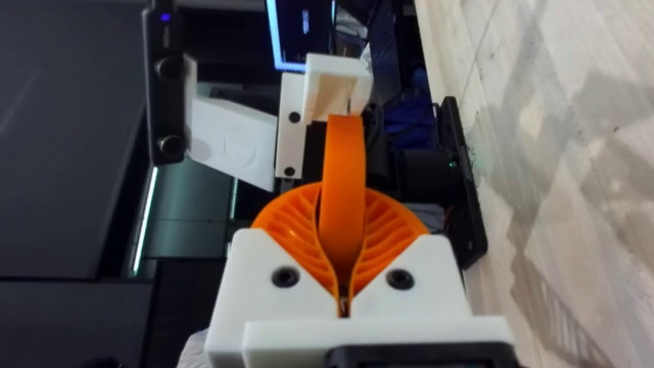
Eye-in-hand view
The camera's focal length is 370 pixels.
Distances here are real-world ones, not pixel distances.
Pixel (x=307, y=42) lies at a distance from pixel (x=47, y=123) of about two hundred fifteen centimetres.
Relative to the camera, pixel (x=309, y=268) sits at a depth of twelve centimetres.
Measured from the camera, pixel (x=82, y=143) is two hundred seventy-three centimetres away.
Of pixel (x=315, y=311) and pixel (x=3, y=323), the one with the larger depth is pixel (x=3, y=323).
The photo places pixel (x=307, y=42) at a depth of one hundred ninety-six centimetres.
